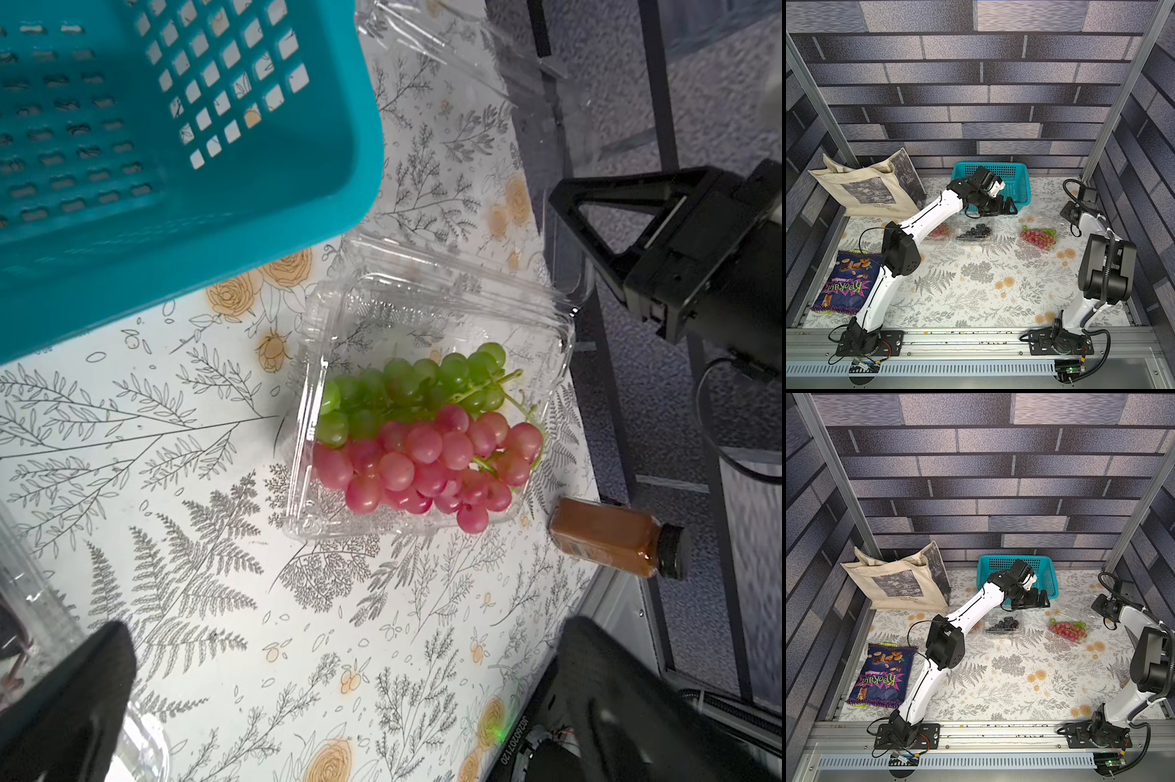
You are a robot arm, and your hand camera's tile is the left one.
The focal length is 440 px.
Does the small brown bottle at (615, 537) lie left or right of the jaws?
Right.

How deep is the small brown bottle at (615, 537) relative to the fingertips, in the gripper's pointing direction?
9.2 inches.

